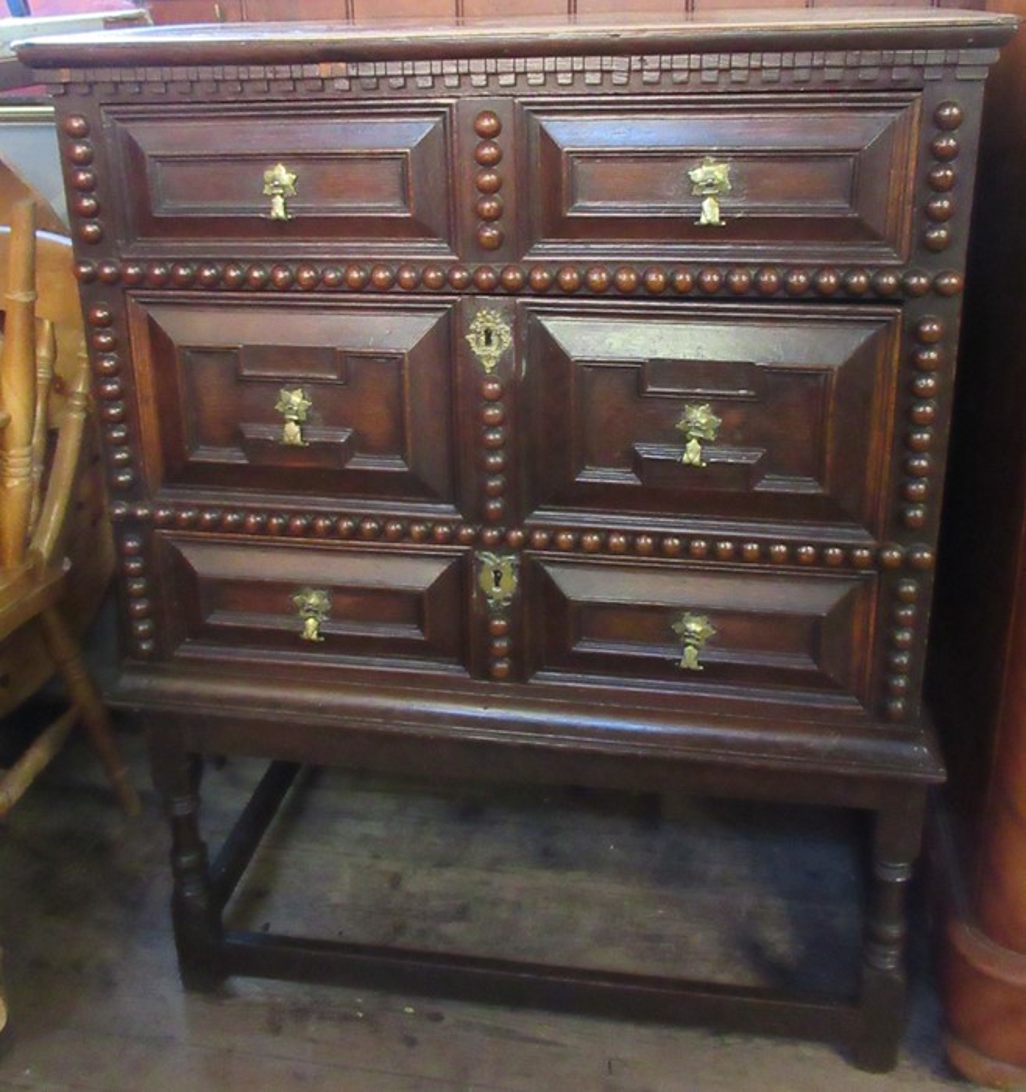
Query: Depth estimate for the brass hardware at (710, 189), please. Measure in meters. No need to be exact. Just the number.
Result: 1.8
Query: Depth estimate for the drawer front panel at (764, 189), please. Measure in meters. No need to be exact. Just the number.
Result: 1.8
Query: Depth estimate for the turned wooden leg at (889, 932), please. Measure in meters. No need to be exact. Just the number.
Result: 2.1
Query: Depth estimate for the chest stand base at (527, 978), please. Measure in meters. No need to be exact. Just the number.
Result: 2.2
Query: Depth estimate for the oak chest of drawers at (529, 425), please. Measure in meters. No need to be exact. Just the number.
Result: 1.9
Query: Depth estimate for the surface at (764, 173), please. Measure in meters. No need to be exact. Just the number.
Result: 1.8
